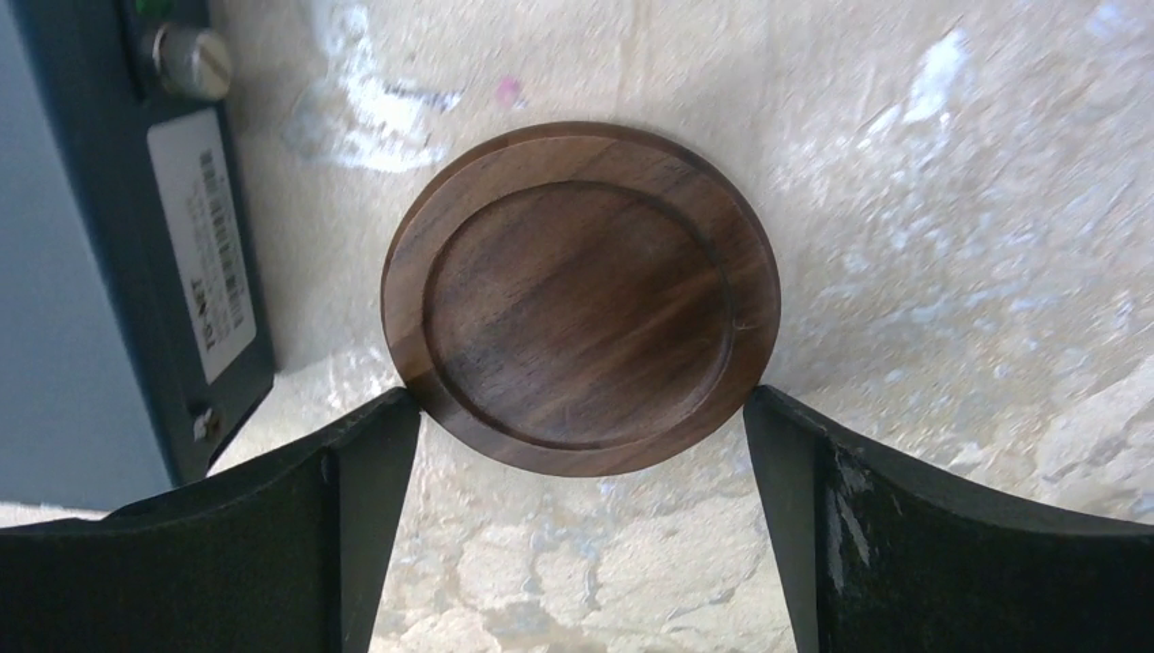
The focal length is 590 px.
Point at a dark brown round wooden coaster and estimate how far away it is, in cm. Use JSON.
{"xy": [583, 295], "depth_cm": 13.0}
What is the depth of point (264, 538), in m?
0.079
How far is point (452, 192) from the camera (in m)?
0.119
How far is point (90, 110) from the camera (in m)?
0.080
